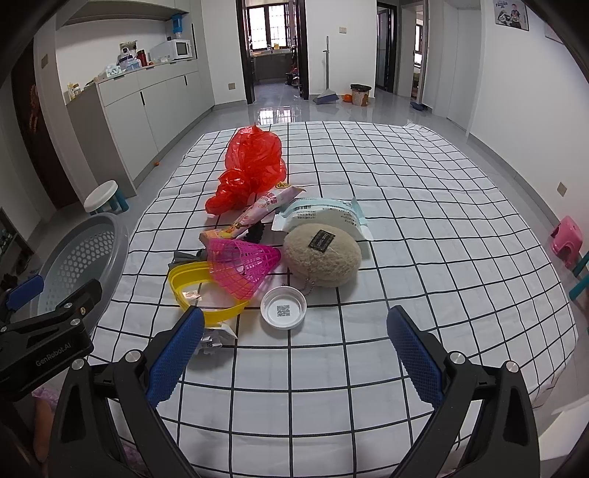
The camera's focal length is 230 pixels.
1. the depth at the point at column 183, row 237? (Unit: cm) Use a full sentence.
The point at column 183, row 237 lies at roughly 27.3 centimeters from the camera.
2. Find the depth of the point at column 111, row 184. (Unit: cm) Use a full sentence.
From the lens, the point at column 111, row 184 is about 96.6 centimeters away.
3. The point at column 183, row 237 from the point at column 166, row 251, distance? (Unit: cm) Use a full sentence.
The Euclidean distance from the point at column 183, row 237 to the point at column 166, row 251 measures 2.9 centimeters.
4. how far away is the point at column 313, row 353 from the camera in this shot
(Unit: cm) Use a full sentence.
Looking through the camera, the point at column 313, row 353 is about 17.7 centimeters away.
5. What is the depth value of the point at column 349, row 116? (Unit: cm) Use a full sentence.
From where the picture was taken, the point at column 349, row 116 is about 200.4 centimeters away.
